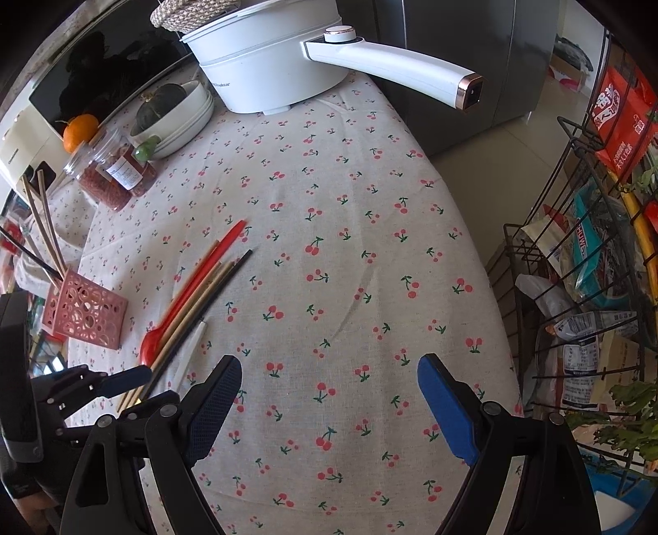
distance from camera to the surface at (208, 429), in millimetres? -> Roughly 75mm
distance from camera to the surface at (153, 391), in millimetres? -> Roughly 197mm
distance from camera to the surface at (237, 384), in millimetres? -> Roughly 108mm
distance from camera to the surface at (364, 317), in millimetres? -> Roughly 186mm
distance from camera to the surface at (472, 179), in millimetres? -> Roughly 559mm
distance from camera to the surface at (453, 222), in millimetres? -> Roughly 197mm
